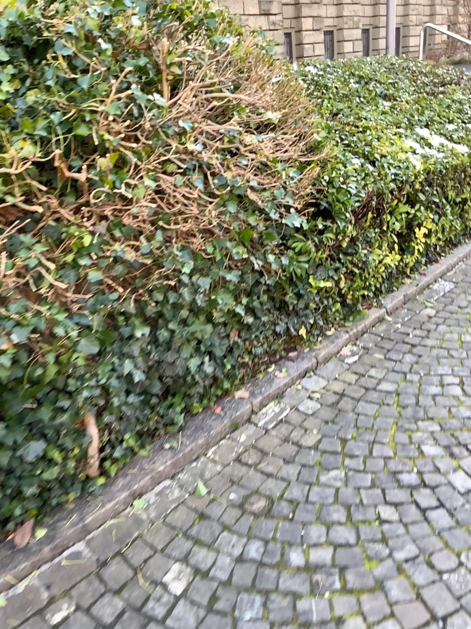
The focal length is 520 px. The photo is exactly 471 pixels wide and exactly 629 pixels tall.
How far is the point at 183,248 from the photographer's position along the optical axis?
7.31 ft

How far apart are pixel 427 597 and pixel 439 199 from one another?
3.11 m

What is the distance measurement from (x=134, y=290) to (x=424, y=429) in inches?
57.1

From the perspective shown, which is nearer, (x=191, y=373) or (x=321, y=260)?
(x=191, y=373)

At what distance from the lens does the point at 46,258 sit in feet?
6.26

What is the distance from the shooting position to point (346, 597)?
1671mm

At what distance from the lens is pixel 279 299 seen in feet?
9.22

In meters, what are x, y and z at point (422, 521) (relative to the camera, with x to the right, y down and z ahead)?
(0.69, 0.78, 1.91)

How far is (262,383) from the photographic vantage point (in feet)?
9.06

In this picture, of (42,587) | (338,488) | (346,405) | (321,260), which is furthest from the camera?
(321,260)

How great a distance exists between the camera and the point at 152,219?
6.75 feet

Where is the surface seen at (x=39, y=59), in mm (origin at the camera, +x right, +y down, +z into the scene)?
(-822, -1046, 2189)

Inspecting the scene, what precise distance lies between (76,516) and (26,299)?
2.82ft

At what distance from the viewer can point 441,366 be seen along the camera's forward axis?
288 centimetres

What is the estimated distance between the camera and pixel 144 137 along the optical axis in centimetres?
213

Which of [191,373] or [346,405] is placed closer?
[191,373]

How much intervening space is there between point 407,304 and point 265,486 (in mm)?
1939

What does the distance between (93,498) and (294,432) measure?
0.95 metres

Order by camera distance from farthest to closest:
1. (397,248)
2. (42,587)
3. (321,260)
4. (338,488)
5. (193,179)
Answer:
(397,248), (321,260), (193,179), (338,488), (42,587)

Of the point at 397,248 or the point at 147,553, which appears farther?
the point at 397,248

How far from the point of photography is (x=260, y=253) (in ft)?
8.55

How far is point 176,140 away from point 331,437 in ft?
4.93

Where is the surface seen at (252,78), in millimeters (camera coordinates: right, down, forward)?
(95, -1194, 2713)
